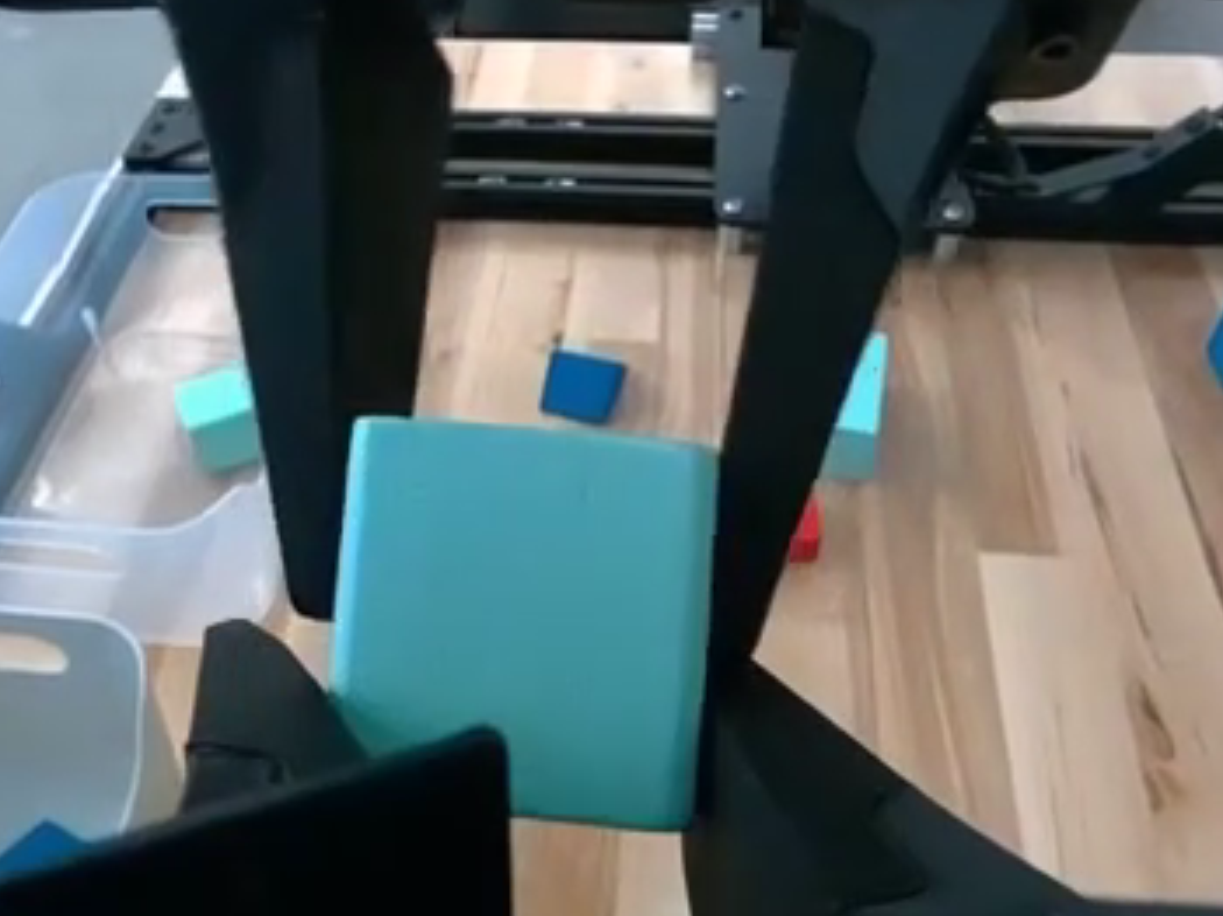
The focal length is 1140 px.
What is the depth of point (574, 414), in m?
0.500
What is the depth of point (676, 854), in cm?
37.1
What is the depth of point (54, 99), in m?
2.300
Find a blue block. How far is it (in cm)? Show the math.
Position in the image: (525, 529)
Opposite edges: (336, 605), (704, 638)
Size in pixels = sqrt((704 - 336)^2 + (638 - 605)^2) = 369 px
Physical size: about 3.0 cm
Depth = focal length * physical size / size in pixels = 1140 * 3.0 / 369 = 9.3 cm
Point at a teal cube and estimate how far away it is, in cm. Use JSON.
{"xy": [214, 407], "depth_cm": 47.1}
